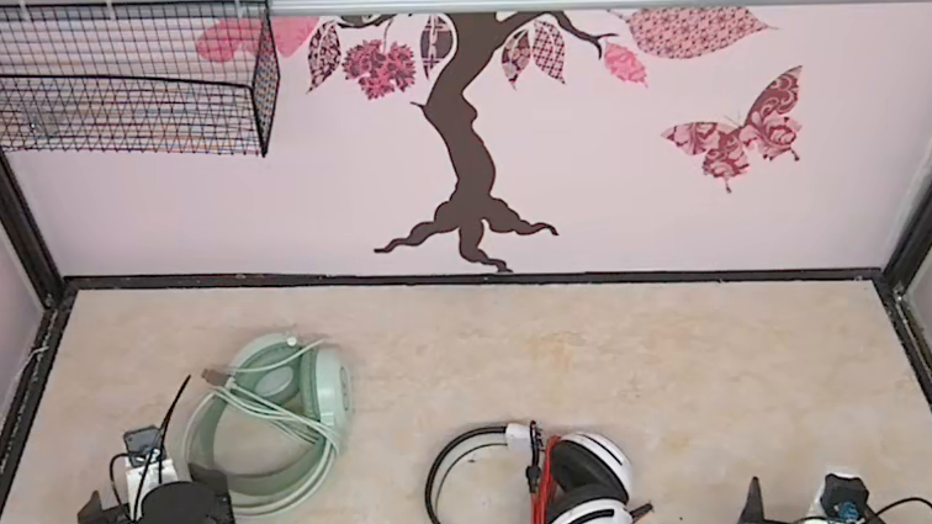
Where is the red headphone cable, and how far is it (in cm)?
(544, 470), 95.2 cm
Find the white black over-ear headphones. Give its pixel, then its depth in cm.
(586, 509), 89.9 cm
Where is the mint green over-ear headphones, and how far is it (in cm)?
(271, 429), 106.4 cm
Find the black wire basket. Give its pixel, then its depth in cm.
(173, 56), 95.9 cm
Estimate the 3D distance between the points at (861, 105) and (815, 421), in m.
0.39
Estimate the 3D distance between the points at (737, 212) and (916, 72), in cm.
26.1
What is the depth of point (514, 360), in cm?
115.1
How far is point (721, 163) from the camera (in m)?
1.16
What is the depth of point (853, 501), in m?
0.76
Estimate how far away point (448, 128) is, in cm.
111.4
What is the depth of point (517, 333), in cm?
117.7
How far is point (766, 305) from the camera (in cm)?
119.8
